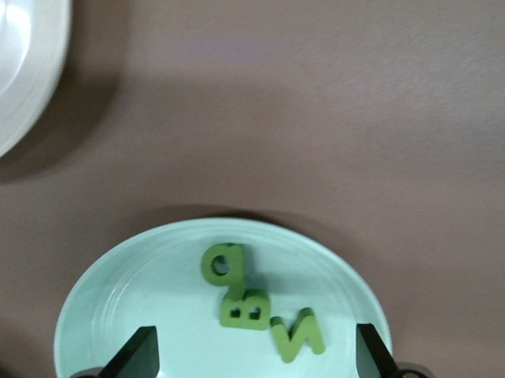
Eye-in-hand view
> What translation of the gripper, in its own frame, lands the fingertips on the mint green plate at (x=219, y=370) in m? A rough figure will do.
left 0.03 metres, down 0.06 metres and forward 0.06 metres
> Work out how far the gripper fingertips are from the green foam letter at (x=249, y=314). Give it in m. A rough figure will do.
about 0.04 metres
